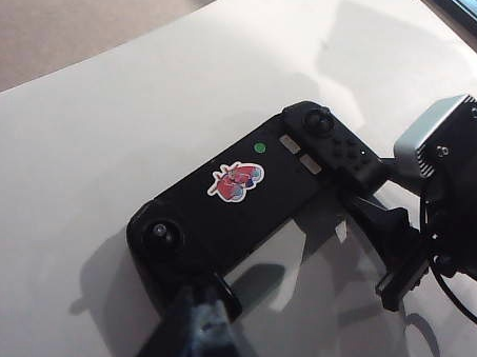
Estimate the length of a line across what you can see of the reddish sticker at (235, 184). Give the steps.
Real size: about 3.4 cm
Opposite edges: (233, 201), (238, 162)
Size in the image = sqrt((238 - 233)^2 + (201 - 162)^2) = 39 px
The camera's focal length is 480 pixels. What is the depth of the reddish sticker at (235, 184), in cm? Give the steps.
Depth = focal length * real size / size in the image = 480 * 3.4 / 39 = 41.8 cm
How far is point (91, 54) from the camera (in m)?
1.296
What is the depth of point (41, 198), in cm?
38.8
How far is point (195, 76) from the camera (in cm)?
47.7
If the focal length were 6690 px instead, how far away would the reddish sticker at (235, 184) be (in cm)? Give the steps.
Depth = focal length * real size / size in the image = 6690 * 3.4 / 39 = 583.2 cm
